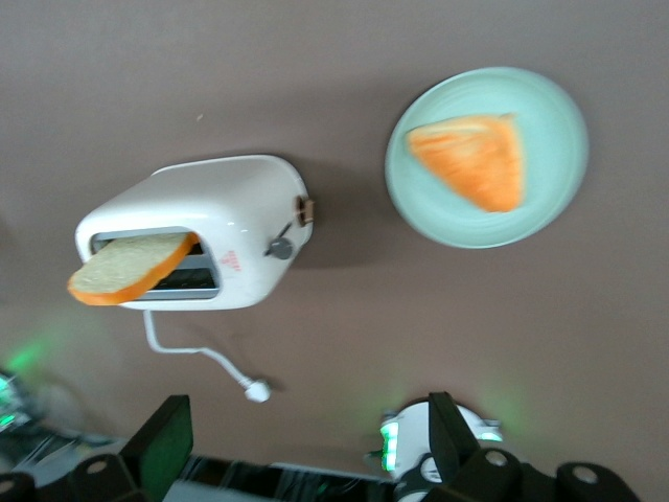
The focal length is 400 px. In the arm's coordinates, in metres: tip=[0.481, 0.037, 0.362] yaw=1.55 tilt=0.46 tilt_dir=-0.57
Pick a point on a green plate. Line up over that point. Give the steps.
Green plate: at (554, 133)
Going straight down, the gripper lands at: (408, 148)
Error right in the picture ≈ 0.149 m
Error up in the picture ≈ 0.020 m
Picture right, in the arm's axes = (cos(yaw), sin(yaw)) = (cos(1.55), sin(1.55)) = (0.021, 1.000)
Picture up, in the arm's axes = (-sin(yaw), cos(yaw)) = (-1.000, 0.021)
Move = error right × picture right + error up × picture up = 0.149 × (0.021, 1.000) + 0.020 × (-1.000, 0.021) = (-0.017, 0.149) m
Target = tip + move = (0.481, 0.037) + (-0.017, 0.149) = (0.464, 0.186) m
Distance to move = √((-0.017)² + 0.149²) = 0.150 m
Lined up to begin with (within 0.02 m)? 0.150 ≥ 0.02, so no
